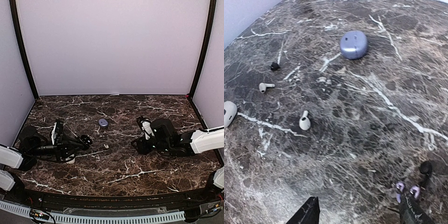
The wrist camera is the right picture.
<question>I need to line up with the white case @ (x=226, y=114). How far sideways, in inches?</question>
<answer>left by 9.7 inches</answer>
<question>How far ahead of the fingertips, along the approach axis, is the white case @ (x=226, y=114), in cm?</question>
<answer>16.5 centimetres</answer>
